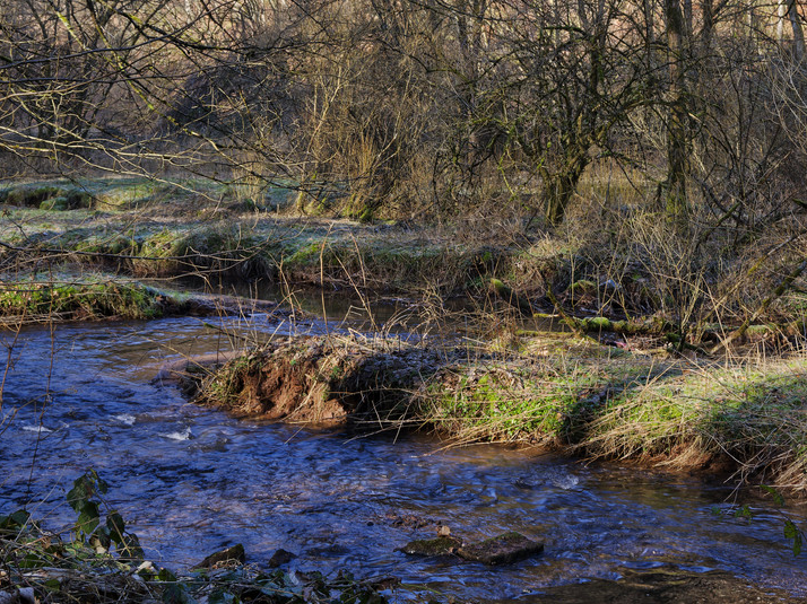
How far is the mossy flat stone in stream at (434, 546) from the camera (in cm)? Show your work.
Opposite edges: (401, 548), (460, 544)
True size ≈ 30.2 cm
Size in the image = sqrt((460 - 401)^2 + (548 - 544)^2) = 59 px
Focal length ≈ 1180 px
Depth = focal length * true size / size in the image = 1180 * 30.2 / 59 = 604.0 cm
